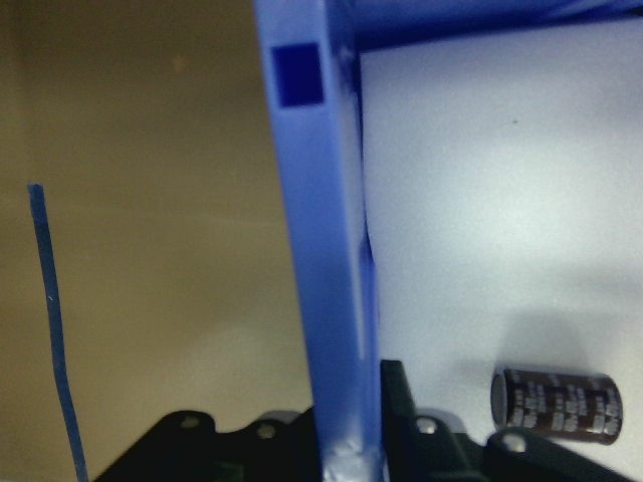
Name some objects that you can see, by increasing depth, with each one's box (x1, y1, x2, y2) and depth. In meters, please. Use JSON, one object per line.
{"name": "black cylindrical capacitor", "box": [491, 368, 623, 445], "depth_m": 0.210}
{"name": "blue tape strip", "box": [28, 184, 88, 482], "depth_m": 0.270}

